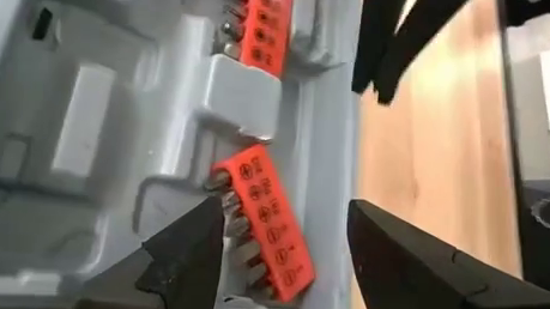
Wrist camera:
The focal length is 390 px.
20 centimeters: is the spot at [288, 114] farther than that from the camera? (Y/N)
N.

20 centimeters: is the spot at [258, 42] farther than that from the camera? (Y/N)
N.

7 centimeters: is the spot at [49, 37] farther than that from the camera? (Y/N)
Y.

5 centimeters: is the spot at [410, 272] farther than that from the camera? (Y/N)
Y.

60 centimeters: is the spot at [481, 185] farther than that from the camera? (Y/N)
N.

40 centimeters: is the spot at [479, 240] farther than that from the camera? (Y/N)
N.

